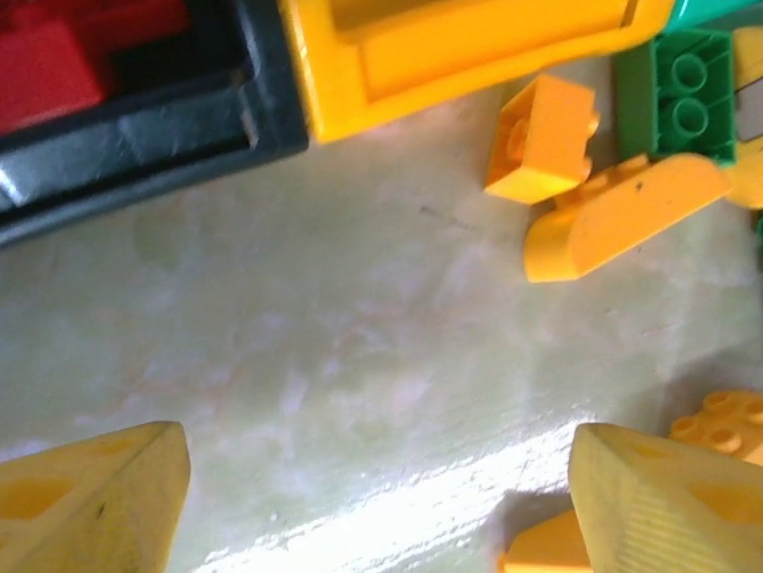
Q: To line up with the orange lego @ column 548, row 124, does the gripper go right or left?
A: right
Q: To reach the orange bin @ column 406, row 21, which way would the orange lego @ column 548, row 124 need to slide across the image, right or left?
A: left
Q: If the robot picked up the orange bin @ column 406, row 21, which way would it have to carry it in the image to reach the orange lego @ column 548, row 124, down or up?
A: down
Q: Would the gripper's fingertips be past the orange bin @ column 406, row 21 after a 55 mm push forward? Answer yes or no.
A: no
